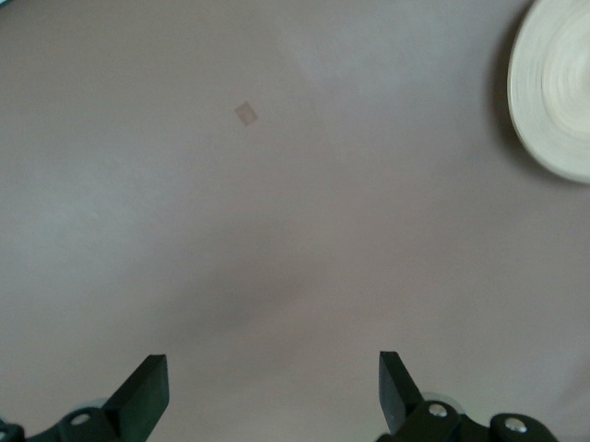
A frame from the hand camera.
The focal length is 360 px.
From the lens, point (525, 381) is about 62.8 cm away.
The distance separating point (206, 262) and point (336, 280) is roughly 21.5 cm.
The camera is separated from point (227, 237) by 57.4 cm.
The direct distance between point (65, 184) and point (425, 208) works out to 56.7 cm.
